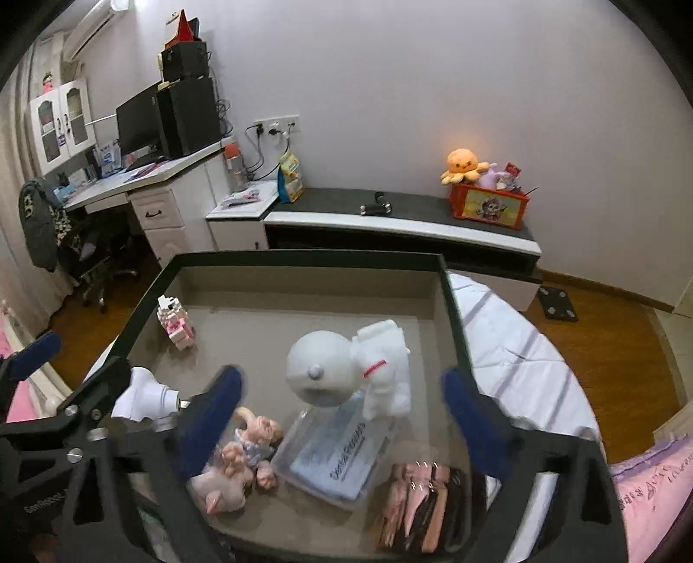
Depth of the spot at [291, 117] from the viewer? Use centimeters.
104.6 cm
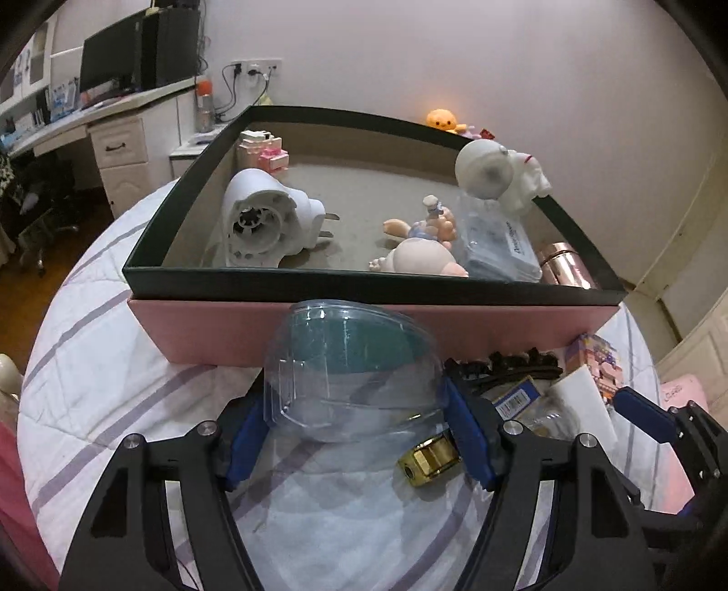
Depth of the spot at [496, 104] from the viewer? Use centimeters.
99.5 cm
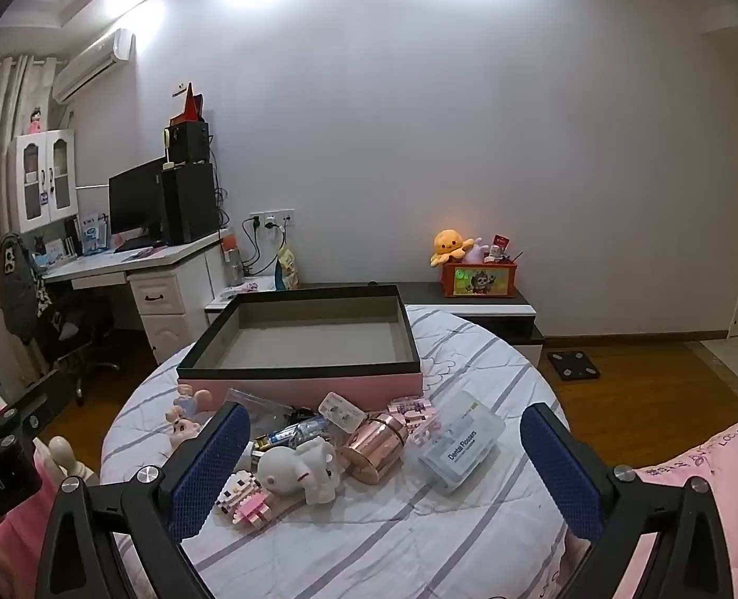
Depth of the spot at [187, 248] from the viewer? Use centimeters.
123.2 cm
